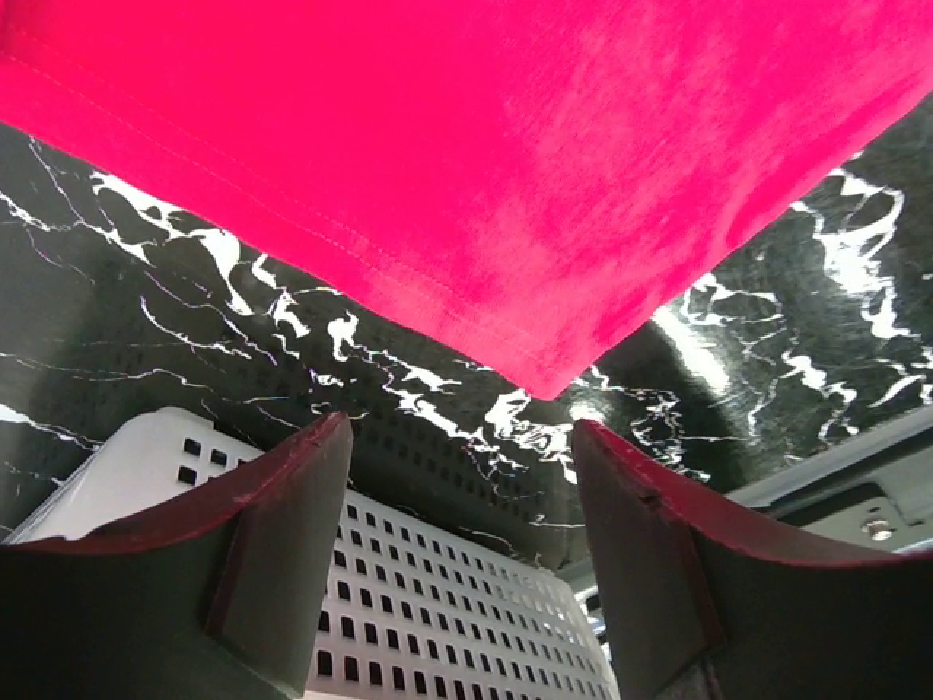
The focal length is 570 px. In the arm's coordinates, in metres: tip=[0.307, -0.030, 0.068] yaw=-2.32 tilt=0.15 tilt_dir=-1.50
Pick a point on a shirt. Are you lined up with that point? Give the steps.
Shirt: at (547, 372)
Going straight down, the gripper lands at: (445, 295)
Gap right in the picture ≈ 0.038 m
Gap up in the picture ≈ -0.037 m
Picture right, in the arm's axes = (cos(yaw), sin(yaw)) = (cos(-2.32), sin(-2.32)) = (-0.681, -0.732)
Picture up, in the arm's axes = (-sin(yaw), cos(yaw)) = (0.732, -0.681)
Move = gap right * picture right + gap up * picture up = 0.038 * (-0.681, -0.732) + (-0.037) * (0.732, -0.681) = (-0.053, -0.003) m
Target = tip + move = (0.307, -0.030) + (-0.053, -0.003) = (0.254, -0.033) m
Distance to move = sqrt((-0.053)^2 + (-0.003)^2) = 0.053 m
Lined up (within 0.02 m)? 0.053 >= 0.02, so no
